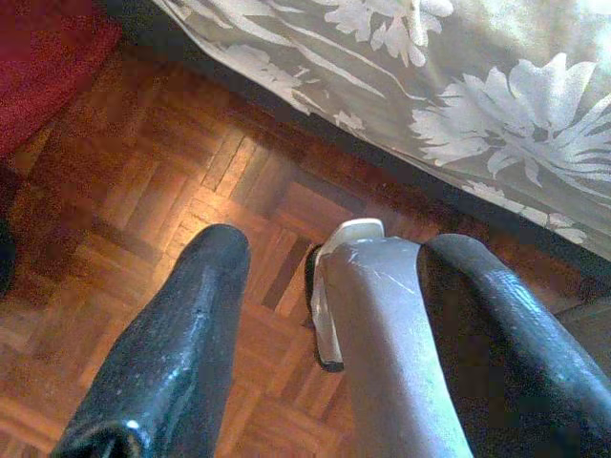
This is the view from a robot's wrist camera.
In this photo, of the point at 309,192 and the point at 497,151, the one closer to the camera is the point at 497,151.
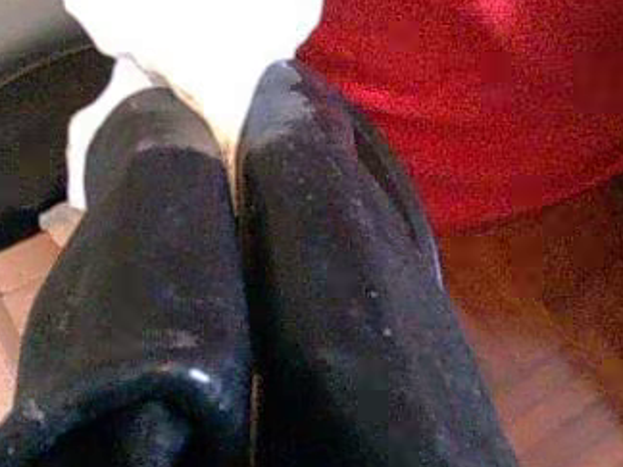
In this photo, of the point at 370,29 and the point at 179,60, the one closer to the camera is the point at 179,60.
